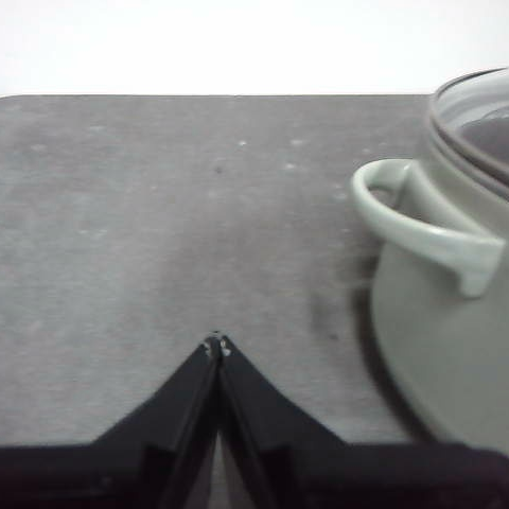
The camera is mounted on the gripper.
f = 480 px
**Distance of the lid from the gripper fingertips? Tell me briefly.**
Right now, the lid is 227 mm from the gripper tips.

